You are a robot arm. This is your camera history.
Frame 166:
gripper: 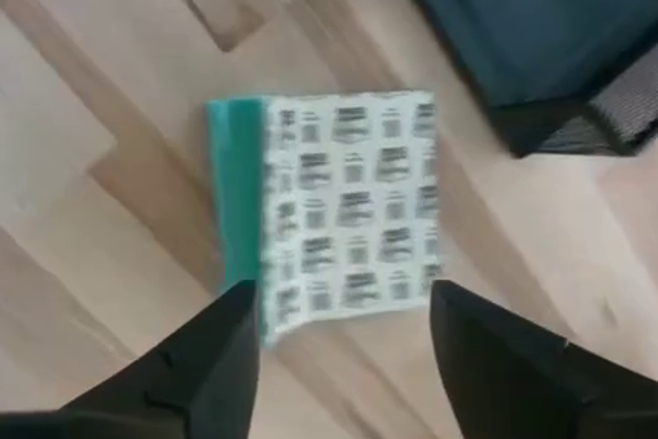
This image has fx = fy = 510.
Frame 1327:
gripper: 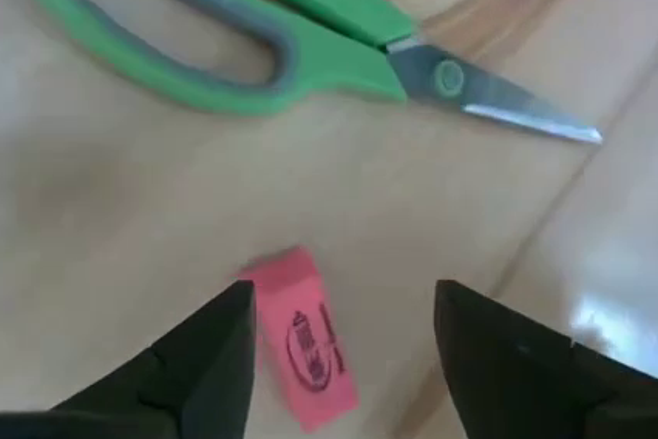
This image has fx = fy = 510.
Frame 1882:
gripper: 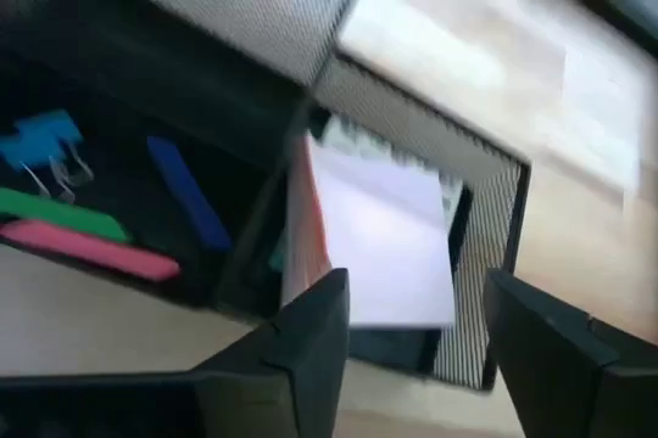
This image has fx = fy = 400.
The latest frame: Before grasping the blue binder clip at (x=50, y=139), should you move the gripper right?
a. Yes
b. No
b

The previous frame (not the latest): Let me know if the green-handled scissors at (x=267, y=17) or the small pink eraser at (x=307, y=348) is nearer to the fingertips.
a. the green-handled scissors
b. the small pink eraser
b

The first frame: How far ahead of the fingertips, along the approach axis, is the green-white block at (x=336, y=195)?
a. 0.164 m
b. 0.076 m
b

